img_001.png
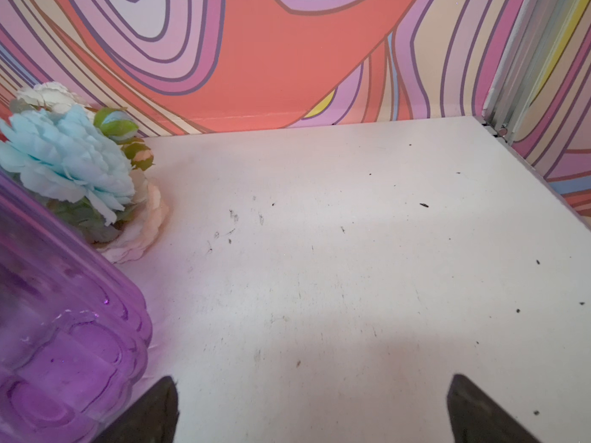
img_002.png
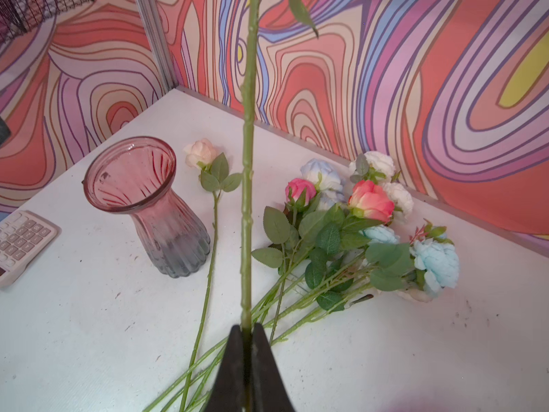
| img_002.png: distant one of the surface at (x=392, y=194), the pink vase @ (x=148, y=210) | The surface at (x=392, y=194). |
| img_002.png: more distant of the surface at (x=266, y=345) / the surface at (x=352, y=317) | The surface at (x=352, y=317). |
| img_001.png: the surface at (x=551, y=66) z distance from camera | 33.1 centimeters. |
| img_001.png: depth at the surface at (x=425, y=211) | 25.5 centimeters. |
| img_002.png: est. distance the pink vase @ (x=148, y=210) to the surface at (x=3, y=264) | 37.2 centimeters. |
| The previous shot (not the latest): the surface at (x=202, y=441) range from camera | 14.7 centimeters. |
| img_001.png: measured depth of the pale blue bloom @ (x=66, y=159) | 17.4 centimeters. |
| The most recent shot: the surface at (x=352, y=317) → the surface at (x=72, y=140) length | 73.3 centimeters. |
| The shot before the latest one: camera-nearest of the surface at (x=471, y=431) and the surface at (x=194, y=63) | The surface at (x=471, y=431). |
